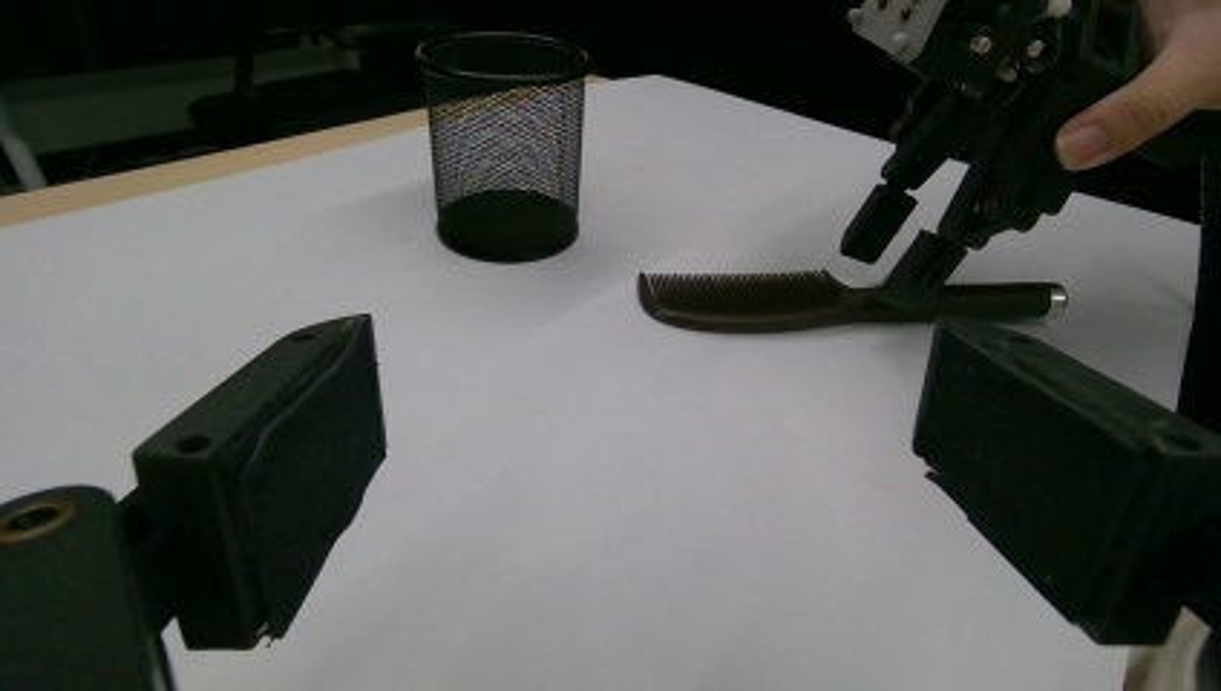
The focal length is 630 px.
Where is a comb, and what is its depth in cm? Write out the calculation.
Location: (735, 303)
Endpoints: (643, 304), (1067, 296)
Size in the image = √((1067 - 643)² + (304 - 296)²) = 424 px
Physical size ≈ 22.8 cm
Distance from the camera = focal length · physical size / size in the image = 630 · 22.8 / 424 = 33.9 cm
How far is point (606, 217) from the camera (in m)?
0.397
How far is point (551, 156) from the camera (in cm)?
31.8
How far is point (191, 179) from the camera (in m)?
0.439
